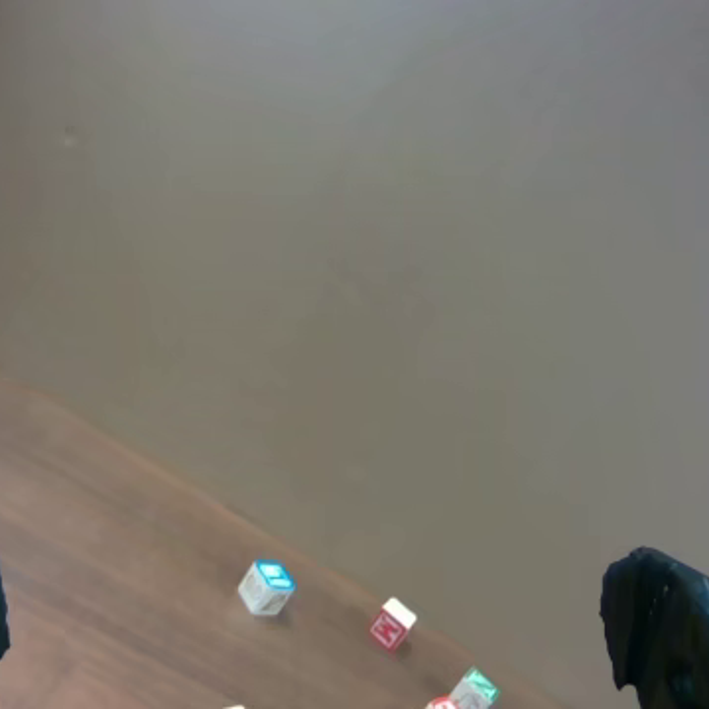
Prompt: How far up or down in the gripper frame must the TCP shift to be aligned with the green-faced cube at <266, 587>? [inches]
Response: It's 12.7 inches down in the gripper's frame.

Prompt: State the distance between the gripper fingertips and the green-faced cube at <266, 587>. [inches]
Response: About 17.7 inches from the green-faced cube at <266, 587>.

